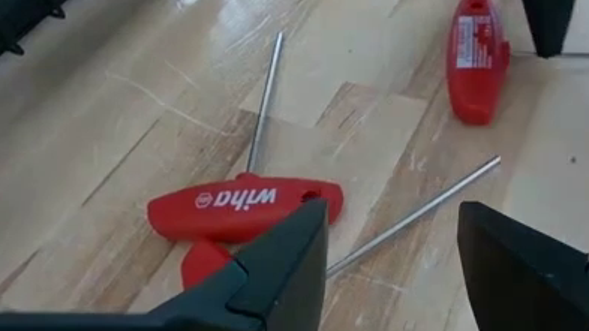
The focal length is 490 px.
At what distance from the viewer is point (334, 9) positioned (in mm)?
270

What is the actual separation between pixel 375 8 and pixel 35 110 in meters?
0.199

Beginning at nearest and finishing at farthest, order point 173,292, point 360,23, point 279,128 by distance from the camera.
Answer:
point 173,292, point 279,128, point 360,23

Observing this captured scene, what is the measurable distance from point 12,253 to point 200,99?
0.107m

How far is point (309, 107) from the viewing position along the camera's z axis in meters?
0.230

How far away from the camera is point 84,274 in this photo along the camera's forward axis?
0.687 ft

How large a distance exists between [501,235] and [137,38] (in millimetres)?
275

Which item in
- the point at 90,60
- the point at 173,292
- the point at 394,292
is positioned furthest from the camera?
the point at 90,60

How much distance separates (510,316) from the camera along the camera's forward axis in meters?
0.078

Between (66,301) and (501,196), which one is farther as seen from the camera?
(66,301)

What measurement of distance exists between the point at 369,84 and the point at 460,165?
63mm

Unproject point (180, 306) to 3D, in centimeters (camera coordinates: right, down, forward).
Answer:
(-1.4, 1.8, 6.5)

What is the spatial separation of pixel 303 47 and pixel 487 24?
0.096 meters

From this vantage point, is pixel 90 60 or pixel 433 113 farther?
pixel 90 60

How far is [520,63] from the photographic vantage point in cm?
20.9

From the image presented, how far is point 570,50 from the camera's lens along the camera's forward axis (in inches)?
8.10

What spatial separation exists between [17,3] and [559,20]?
270mm

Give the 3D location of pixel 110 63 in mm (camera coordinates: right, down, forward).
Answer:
(-107, -60, 296)

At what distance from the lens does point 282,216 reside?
0.182 m

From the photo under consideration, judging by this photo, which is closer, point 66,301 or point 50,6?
point 66,301

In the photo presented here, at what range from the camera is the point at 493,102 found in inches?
7.47

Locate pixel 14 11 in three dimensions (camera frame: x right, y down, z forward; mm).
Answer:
(-147, -82, 268)

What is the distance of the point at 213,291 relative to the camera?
0.068 metres
